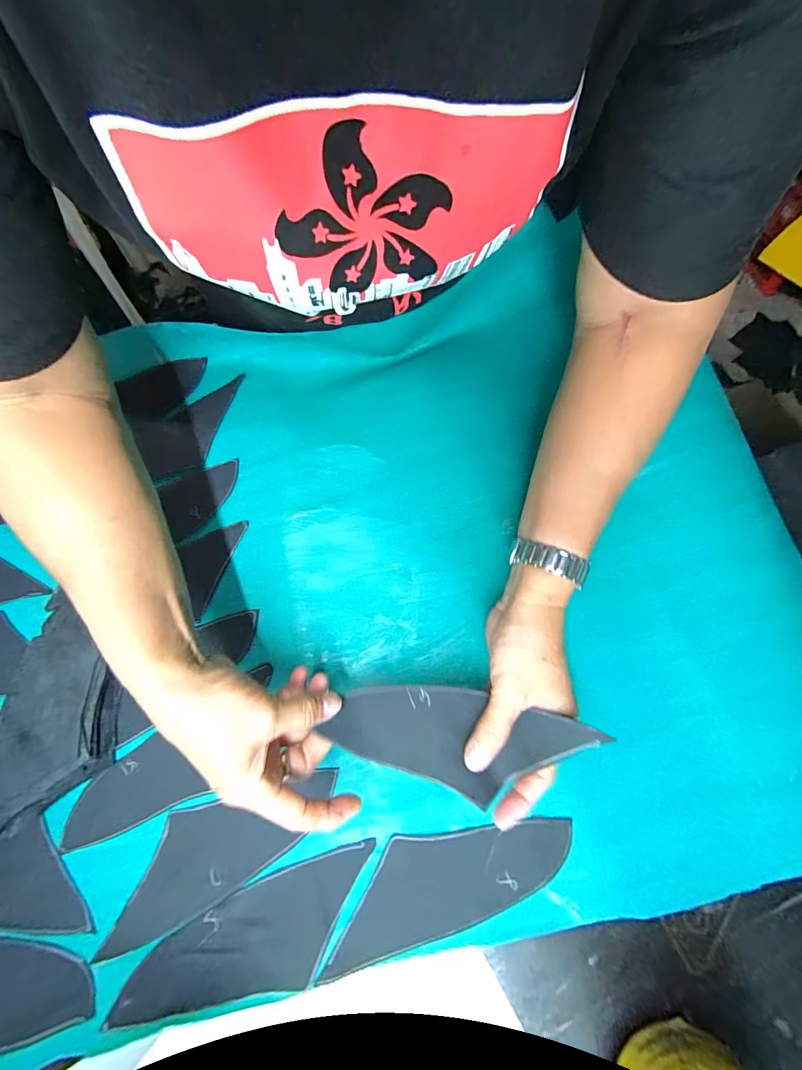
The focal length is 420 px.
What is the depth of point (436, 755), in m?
0.275
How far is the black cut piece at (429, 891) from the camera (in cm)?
31.3
